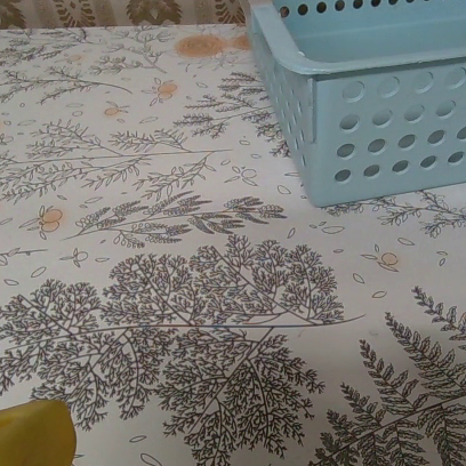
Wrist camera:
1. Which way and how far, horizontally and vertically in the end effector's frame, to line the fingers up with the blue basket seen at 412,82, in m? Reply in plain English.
The alignment correction needed for the blue basket seen at 412,82 in the gripper's own frame is 0.050 meters to the right and 0.056 meters up.
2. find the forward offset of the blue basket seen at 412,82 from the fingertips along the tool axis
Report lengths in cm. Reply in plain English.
Only counting the approach direction, the blue basket seen at 412,82 is forward of the fingertip plane by 12.2 centimeters.
